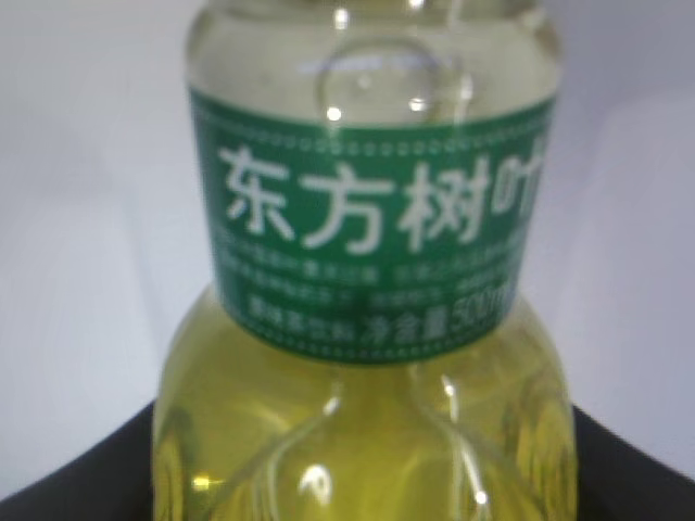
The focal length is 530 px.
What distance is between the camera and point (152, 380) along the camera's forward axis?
23.6 centimetres

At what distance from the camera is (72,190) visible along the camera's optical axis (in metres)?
0.212

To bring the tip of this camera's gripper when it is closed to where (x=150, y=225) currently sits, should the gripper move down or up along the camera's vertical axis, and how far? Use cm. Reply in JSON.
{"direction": "up", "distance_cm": 3.9}

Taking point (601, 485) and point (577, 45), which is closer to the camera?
point (601, 485)

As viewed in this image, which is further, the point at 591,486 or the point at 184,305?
the point at 184,305

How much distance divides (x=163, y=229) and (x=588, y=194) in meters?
0.173

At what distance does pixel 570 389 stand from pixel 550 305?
4.2cm

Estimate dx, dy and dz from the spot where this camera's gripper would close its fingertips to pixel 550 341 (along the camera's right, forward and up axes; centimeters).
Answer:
(8.7, 11.8, -1.2)

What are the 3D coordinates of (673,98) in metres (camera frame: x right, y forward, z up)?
(0.126, 0.208, 0.056)

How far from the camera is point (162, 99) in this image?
0.203 metres

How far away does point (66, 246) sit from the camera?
0.717ft

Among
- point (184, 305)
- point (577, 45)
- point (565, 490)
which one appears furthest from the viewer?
point (184, 305)

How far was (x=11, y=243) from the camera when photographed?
0.218 meters

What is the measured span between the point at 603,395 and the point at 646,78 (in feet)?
0.448

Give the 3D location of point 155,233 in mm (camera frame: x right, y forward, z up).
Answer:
(-78, 218, 4)

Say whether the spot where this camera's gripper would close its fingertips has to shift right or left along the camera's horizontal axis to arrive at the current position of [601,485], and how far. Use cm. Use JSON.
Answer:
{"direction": "right", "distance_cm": 2.9}

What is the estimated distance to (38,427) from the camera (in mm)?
240

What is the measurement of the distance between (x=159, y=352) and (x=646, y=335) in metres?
0.212

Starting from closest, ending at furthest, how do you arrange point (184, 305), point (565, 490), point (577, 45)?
point (565, 490)
point (577, 45)
point (184, 305)

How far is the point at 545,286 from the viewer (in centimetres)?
22.9

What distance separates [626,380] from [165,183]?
21.6 cm

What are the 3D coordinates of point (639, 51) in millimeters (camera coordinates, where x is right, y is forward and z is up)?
(110, 203, 72)

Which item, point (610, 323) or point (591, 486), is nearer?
point (591, 486)

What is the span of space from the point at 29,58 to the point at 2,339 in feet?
0.383

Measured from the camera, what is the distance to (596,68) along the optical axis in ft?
0.672

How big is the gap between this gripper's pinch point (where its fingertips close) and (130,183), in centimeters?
13.9

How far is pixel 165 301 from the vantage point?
0.226m
